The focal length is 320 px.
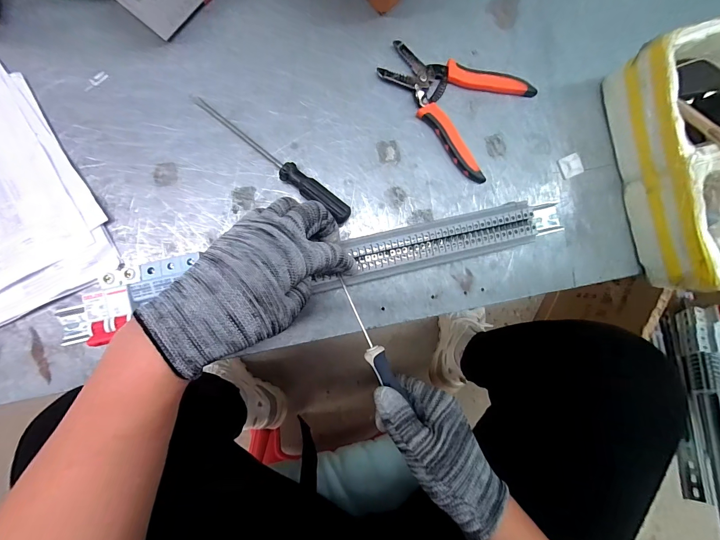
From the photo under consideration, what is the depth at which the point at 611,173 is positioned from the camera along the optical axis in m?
0.370

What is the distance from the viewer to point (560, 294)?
0.759 metres

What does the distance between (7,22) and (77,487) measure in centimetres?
43.1

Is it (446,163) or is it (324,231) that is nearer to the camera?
(324,231)

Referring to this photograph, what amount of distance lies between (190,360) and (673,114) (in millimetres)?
453

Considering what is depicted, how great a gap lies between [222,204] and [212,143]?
6.4cm

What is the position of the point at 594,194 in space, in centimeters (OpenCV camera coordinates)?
(26.9, -8.6, 37.1)

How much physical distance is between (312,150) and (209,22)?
0.547 ft

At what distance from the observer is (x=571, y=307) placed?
0.725 m

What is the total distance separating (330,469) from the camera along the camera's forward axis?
454 millimetres

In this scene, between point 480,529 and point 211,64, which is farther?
point 211,64

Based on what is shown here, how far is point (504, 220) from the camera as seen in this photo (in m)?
0.312

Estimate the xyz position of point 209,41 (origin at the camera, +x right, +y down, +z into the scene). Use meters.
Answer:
(-0.156, -0.236, 0.336)

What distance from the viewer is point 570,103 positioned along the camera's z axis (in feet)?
1.204

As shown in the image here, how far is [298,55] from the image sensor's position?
0.349 metres

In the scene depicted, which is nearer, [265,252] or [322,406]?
[265,252]

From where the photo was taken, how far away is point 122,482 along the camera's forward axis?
0.660 ft

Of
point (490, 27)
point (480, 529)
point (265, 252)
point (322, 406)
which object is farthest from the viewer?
point (322, 406)

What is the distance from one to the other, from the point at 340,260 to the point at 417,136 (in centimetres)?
18.8

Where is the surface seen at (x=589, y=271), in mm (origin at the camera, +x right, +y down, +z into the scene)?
(264, 2, 372)

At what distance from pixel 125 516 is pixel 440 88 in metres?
0.451

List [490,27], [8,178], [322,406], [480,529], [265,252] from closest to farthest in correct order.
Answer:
1. [265,252]
2. [480,529]
3. [8,178]
4. [490,27]
5. [322,406]

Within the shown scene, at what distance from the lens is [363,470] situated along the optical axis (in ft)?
1.443
